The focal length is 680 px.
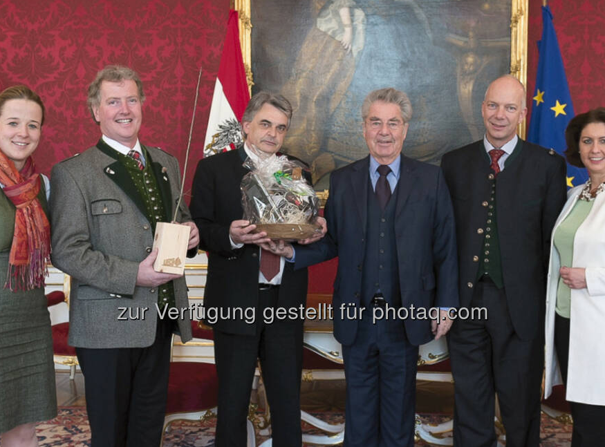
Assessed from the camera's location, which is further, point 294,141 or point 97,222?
point 294,141

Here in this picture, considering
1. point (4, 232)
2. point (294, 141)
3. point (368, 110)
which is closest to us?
point (4, 232)

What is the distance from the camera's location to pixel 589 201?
282 centimetres

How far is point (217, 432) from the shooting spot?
3.02m

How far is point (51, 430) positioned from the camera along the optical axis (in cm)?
437

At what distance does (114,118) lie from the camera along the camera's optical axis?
8.68ft

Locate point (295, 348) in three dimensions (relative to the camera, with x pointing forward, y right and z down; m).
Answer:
(3.02, -0.03, 0.56)

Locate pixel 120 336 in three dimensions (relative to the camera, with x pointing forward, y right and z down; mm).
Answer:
(2578, -692, 433)

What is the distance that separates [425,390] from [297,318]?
2.62 metres

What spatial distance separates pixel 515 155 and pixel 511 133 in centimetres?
10

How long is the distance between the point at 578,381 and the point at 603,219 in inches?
25.4

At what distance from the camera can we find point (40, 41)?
589 cm

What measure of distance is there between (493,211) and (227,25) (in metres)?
3.49

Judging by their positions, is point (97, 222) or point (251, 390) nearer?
point (97, 222)

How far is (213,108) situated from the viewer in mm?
5401

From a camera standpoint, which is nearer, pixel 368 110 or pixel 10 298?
pixel 10 298

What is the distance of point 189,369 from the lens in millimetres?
3820

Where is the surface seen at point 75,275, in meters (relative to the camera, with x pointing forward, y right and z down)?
(2.55, -0.85, 0.20)

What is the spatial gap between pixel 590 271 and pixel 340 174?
3.71ft

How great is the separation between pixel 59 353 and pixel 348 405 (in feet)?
7.92

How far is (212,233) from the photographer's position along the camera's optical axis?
115 inches

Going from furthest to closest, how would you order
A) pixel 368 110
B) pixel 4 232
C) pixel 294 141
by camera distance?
pixel 294 141
pixel 368 110
pixel 4 232

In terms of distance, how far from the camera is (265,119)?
2.90 m
